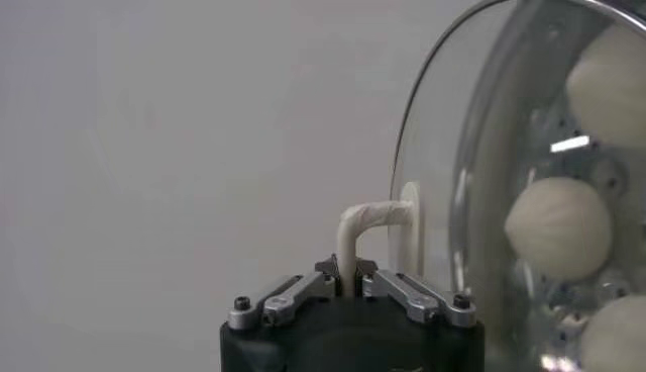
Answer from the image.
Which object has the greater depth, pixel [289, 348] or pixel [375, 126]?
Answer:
Pixel [375, 126].
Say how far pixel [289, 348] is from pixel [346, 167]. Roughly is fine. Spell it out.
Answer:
Forty-three centimetres.
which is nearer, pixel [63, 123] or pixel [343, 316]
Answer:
Pixel [343, 316].
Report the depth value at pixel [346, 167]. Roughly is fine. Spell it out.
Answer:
Fifty-five centimetres.
